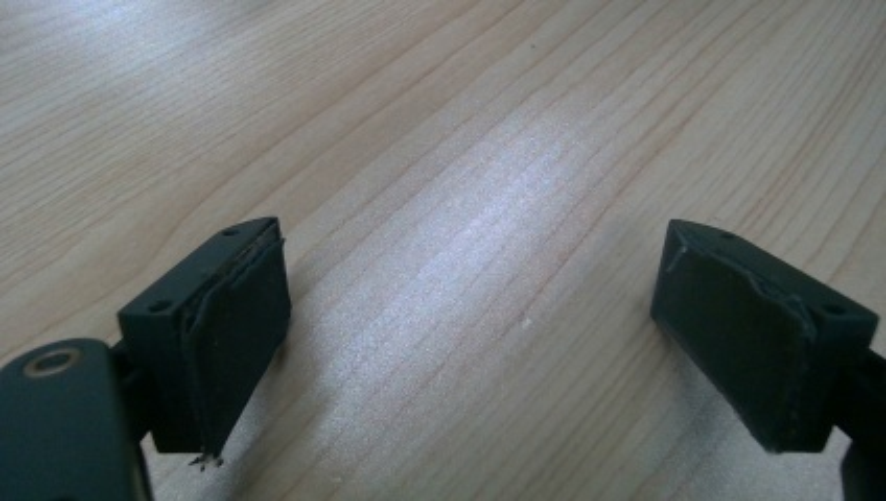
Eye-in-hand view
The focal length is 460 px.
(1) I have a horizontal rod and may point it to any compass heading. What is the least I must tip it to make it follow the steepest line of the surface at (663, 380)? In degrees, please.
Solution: 0
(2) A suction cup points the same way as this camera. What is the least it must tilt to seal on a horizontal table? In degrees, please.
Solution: 24
